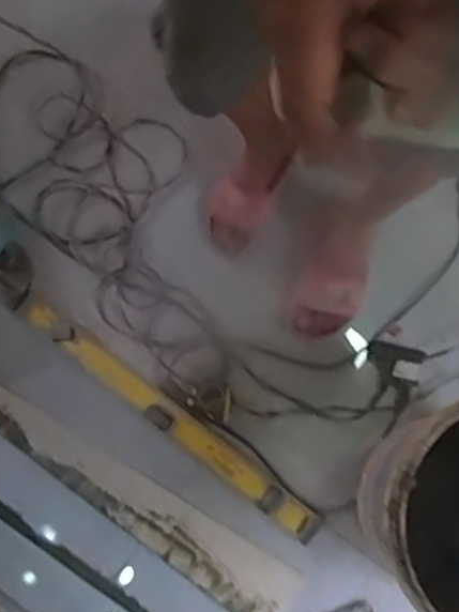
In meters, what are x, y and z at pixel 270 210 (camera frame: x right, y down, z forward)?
(0.066, -0.157, 1.087)

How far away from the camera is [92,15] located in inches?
49.72

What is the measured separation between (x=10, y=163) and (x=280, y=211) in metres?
0.51

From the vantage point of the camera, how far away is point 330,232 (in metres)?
1.11

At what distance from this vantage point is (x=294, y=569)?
1.04m

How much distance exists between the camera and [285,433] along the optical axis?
1.08 m

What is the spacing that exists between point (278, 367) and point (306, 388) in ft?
0.20

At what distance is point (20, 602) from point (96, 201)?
0.68m

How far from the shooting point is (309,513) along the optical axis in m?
1.05

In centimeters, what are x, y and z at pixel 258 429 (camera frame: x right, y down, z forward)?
(4.8, 20.7, 108.4)

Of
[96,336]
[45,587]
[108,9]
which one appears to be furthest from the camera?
[108,9]

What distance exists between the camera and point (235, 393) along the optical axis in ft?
3.54

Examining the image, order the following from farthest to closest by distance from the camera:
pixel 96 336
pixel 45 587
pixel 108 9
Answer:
pixel 108 9
pixel 96 336
pixel 45 587

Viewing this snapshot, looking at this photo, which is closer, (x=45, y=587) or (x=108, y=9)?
(x=45, y=587)

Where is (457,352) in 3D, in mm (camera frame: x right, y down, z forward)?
(382, 79, 1112)

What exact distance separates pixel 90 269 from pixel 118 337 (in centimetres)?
13.9

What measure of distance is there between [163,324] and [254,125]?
0.35m

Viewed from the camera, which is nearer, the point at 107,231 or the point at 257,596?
the point at 257,596

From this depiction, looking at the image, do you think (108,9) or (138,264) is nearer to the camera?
(138,264)

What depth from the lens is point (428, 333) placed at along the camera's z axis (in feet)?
3.71

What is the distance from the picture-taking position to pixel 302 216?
1.10 m

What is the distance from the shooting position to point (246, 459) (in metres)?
1.06

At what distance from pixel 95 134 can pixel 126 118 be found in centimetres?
6.4
